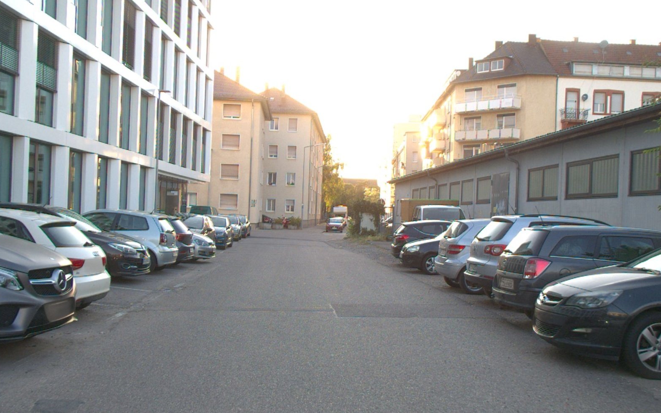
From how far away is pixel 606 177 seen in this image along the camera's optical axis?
1765 centimetres

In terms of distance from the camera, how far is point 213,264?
826 inches

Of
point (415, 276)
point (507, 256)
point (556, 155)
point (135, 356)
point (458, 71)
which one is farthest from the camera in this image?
point (458, 71)

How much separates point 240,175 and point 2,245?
58.9 metres

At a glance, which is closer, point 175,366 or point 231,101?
point 175,366

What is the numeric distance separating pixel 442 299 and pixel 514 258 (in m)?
3.24

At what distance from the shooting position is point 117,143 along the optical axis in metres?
28.7

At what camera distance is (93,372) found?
659 cm

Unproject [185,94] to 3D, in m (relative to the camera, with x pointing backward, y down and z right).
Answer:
(-41.94, -6.60, -8.99)

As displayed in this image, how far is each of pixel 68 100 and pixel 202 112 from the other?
2145 centimetres

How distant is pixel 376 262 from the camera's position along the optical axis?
23.4 meters

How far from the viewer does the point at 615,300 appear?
274 inches

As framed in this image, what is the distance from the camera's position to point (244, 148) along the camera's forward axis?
6557cm

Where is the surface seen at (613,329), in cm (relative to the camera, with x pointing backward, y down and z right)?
(-654, 112, 270)

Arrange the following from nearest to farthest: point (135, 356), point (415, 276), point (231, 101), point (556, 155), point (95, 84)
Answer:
point (135, 356) → point (415, 276) → point (556, 155) → point (95, 84) → point (231, 101)

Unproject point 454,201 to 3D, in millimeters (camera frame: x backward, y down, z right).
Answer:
(-27178, -201, 4954)

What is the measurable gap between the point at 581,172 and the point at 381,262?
7.26 m

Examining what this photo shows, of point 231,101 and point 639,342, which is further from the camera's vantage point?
point 231,101

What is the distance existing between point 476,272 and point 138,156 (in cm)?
2259

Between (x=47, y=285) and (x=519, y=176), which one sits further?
(x=519, y=176)

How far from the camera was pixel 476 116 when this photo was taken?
71.2 m

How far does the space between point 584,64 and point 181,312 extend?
6492 centimetres

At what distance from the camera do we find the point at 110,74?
2838cm
